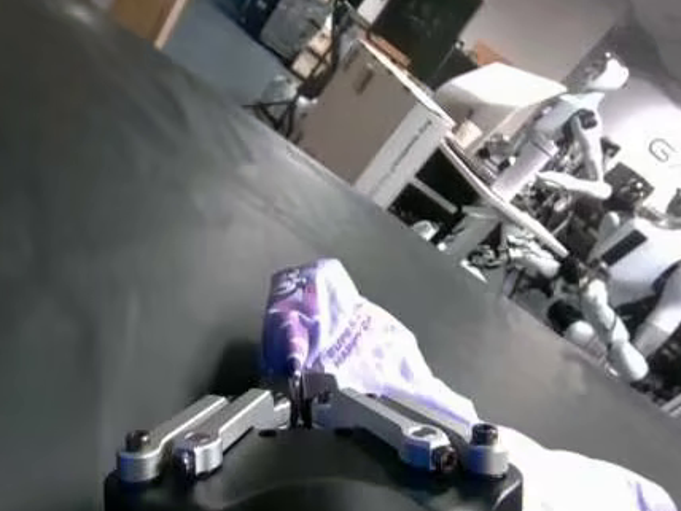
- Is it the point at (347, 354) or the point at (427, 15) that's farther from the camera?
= point at (427, 15)
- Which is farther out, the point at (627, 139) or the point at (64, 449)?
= point at (627, 139)
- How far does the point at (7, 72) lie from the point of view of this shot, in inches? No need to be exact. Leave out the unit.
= 12
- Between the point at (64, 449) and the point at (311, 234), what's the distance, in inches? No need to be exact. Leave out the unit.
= 12
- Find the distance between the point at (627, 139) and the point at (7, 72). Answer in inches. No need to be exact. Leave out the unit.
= 279
